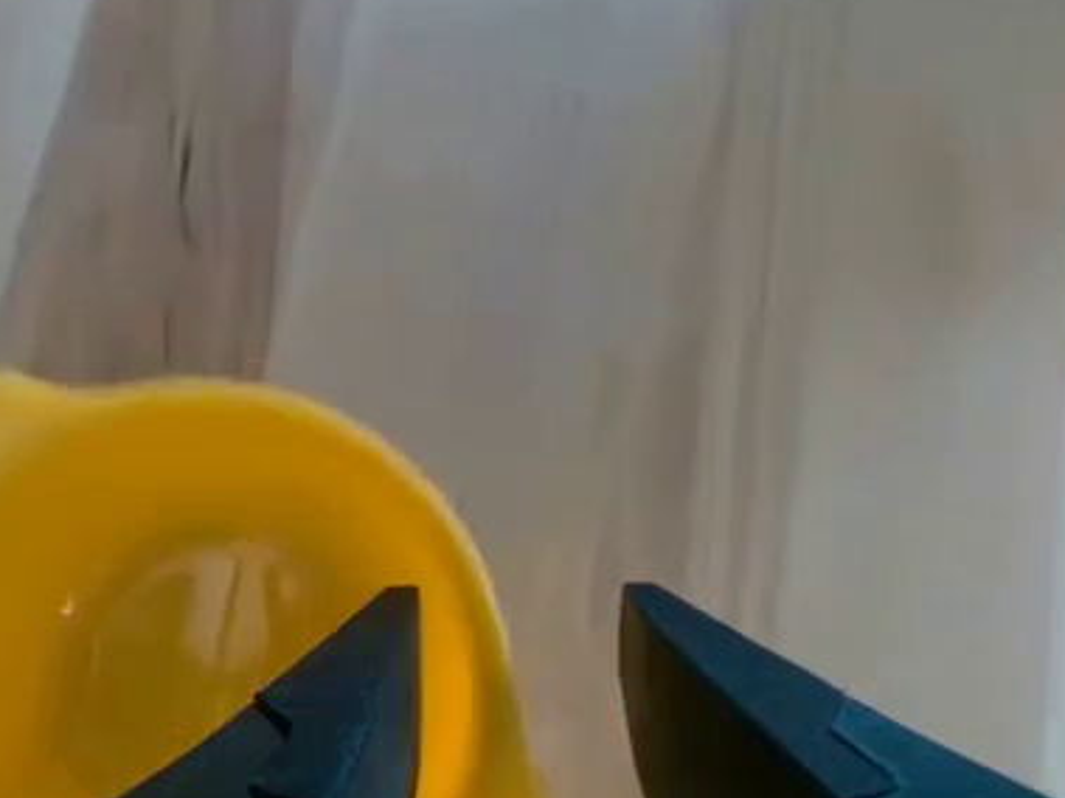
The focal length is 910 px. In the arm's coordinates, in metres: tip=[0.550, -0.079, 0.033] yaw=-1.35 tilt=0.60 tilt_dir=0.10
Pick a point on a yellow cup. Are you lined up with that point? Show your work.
Yellow cup: at (161, 633)
Where the gripper would land if it went straight down: (499, 637)
Gap right in the image ≈ -0.050 m
Gap up in the image ≈ 0.000 m
Image right, in the arm's axes = (cos(yaw), sin(yaw)) = (cos(-1.35), sin(-1.35)) = (0.219, -0.976)
Image up, in the arm's axes = (-sin(yaw), cos(yaw)) = (0.976, 0.219)
Move = gap right * image right + gap up * image up = -0.050 * (0.219, -0.976) + 0.000 * (0.976, 0.219) = (-0.011, 0.049) m
New position = tip + move = (0.550, -0.079) + (-0.011, 0.049) = (0.539, -0.030) m
Distance to move = sqrt((-0.011)^2 + 0.049^2) = 0.050 m
Lined up (within 0.02 m)? 0.050 >= 0.02, so no
